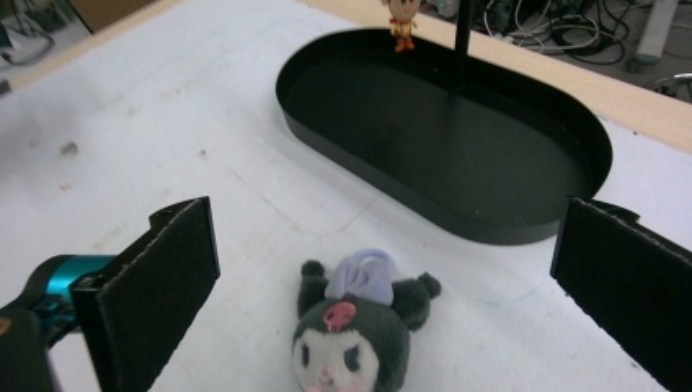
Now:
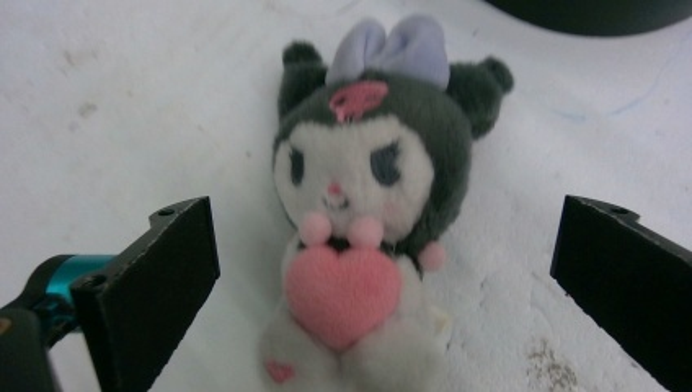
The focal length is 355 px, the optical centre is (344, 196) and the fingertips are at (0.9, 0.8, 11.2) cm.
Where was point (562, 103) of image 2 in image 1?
[483, 294]
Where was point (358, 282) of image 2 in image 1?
out of view
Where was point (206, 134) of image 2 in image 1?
[251, 318]
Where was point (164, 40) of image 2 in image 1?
[227, 251]
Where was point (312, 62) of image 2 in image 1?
[318, 276]
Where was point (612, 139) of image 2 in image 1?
[518, 319]
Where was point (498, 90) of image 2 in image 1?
[427, 298]
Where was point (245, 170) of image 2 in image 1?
[275, 344]
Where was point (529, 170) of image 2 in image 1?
[462, 344]
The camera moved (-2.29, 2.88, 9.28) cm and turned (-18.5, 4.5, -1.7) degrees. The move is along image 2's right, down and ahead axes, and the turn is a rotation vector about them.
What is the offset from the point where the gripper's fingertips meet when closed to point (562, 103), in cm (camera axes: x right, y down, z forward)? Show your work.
In image 1: (483, 294)
Lens distortion: small
With the camera's turn undone = (483, 294) rotated by (18.5, -4.5, 1.7) degrees = (446, 179)
Disparity in x = 446 - 562 = -116 px
Pixels from centre = 446 - 344 = 102 px
Depth = (focal length * move right - pixels from centre * move ahead) / disparity = (355 * (-2.29) - 102 * 9.28) / (-116) = (-812.95 - 946.56) / (-116) = -1759.51 / (-116) = 15.2 cm
Right of the camera = (x - centre x) * depth / focal length = (562 - 344) * 15.2 / 355 = 9.3 cm
Down from the camera = (y - centre y) * depth / focal length = (103 - 196) * 15.2 / 355 = -4.0 cm
From the fingertips = (right, down, depth) - fingertips = (9.3, -4.0, 15.2) - (0.9, 0.8, 11.2) = (8.4, -4.8, 4.0) cm
Between the fingers? no
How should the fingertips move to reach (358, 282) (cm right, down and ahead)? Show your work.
In image 1: out of view, so can't triangulate
Depth: about 8.7 cm
Right of the camera = (x - centre x) * depth / focal length = (358 - 344) * 8.7 / 355 = 0.3 cm
Down from the camera = (y - centre y) * depth / focal length = (282 - 196) * 8.7 / 355 = 2.1 cm
From the fingertips = (right, down, depth) - fingertips = (0.3, 2.1, 8.7) - (0.9, 0.8, 11.2) = (-0.6, 1.3, -2.5) cm
Between the fingers? maybe
